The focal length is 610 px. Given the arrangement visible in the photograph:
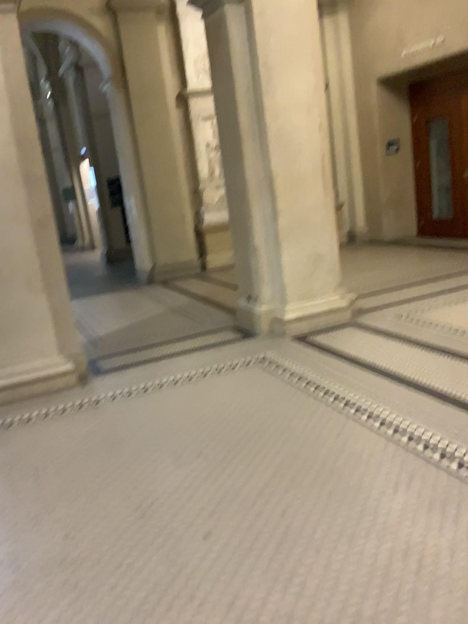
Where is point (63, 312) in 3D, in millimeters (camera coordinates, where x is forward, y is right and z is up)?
(4939, -1376, -3)

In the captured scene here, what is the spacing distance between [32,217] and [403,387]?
10.0ft

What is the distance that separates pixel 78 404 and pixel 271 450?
1765 millimetres

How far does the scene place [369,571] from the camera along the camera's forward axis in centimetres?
233

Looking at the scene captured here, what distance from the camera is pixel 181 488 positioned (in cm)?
313

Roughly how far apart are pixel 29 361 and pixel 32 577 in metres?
2.52

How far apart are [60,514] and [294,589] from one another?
131 centimetres

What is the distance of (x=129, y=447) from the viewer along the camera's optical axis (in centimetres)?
371

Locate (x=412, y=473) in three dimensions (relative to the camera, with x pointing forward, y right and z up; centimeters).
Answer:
(300, 86, -78)

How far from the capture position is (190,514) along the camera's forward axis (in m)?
2.87

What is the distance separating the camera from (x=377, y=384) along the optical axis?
13.9 ft

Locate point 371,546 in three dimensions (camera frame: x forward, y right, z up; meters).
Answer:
(2.48, 0.55, -0.94)

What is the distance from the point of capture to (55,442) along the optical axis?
3939 mm

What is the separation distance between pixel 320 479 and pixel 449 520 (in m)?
0.66

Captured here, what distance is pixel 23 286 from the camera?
15.8ft

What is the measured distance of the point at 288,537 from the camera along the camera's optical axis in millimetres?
2598

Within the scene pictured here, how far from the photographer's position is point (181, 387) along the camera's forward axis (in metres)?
4.65
